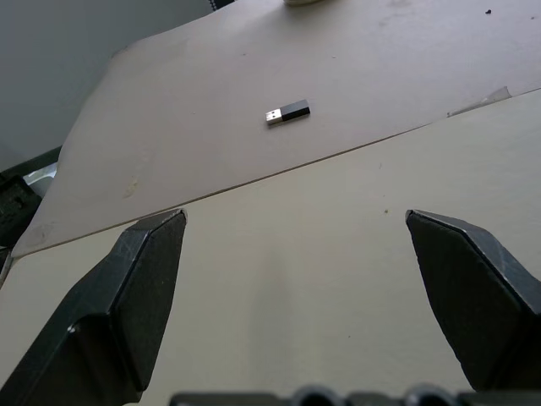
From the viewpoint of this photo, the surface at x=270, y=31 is 390 millimeters away.
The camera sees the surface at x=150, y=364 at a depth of 72 millimeters.
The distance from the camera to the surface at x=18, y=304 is 219 millimeters.
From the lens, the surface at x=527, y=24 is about 230 millimeters away.
